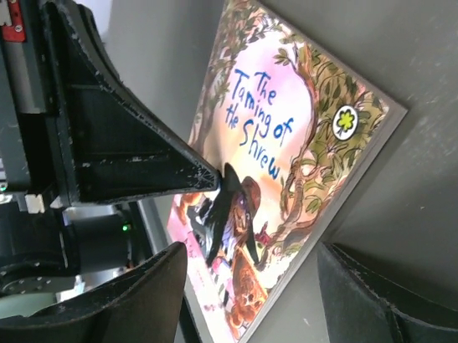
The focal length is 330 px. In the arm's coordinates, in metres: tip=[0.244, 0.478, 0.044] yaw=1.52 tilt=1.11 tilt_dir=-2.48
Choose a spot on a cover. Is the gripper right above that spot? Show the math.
Cover: pixel (289, 125)
Where the gripper would land: (276, 243)
Gap right in the image ≈ 0.008 m
Gap up in the image ≈ 0.055 m
Image right, in the arm's axes = (cos(yaw), sin(yaw)) = (cos(1.52), sin(1.52)) = (0.051, 0.999)
Image up, in the arm's axes = (-sin(yaw), cos(yaw)) = (-0.999, 0.051)
Move = gap right * image right + gap up * image up = 0.008 * (0.051, 0.999) + 0.055 * (-0.999, 0.051) = (-0.055, 0.011) m
New position = tip + move = (0.244, 0.478) + (-0.055, 0.011) = (0.189, 0.489) m
Distance to move = sqrt((-0.055)^2 + 0.011^2) = 0.056 m
Lined up (within 0.02 m)? 0.056 >= 0.02, so no
